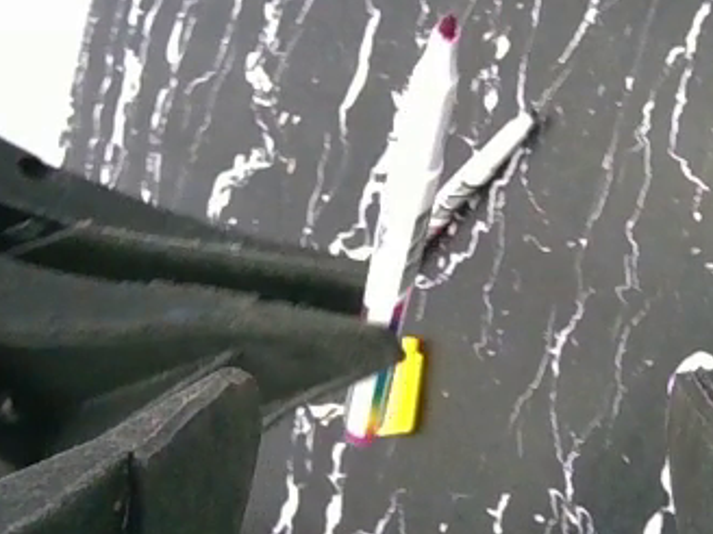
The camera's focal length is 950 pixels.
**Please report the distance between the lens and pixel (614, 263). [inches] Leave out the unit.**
12.6

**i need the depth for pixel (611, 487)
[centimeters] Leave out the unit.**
31.0

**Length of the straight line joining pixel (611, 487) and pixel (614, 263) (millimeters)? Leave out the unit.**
77

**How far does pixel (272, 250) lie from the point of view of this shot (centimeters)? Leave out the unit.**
21.0

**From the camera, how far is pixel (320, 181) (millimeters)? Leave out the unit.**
468

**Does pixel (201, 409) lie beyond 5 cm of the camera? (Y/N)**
Y

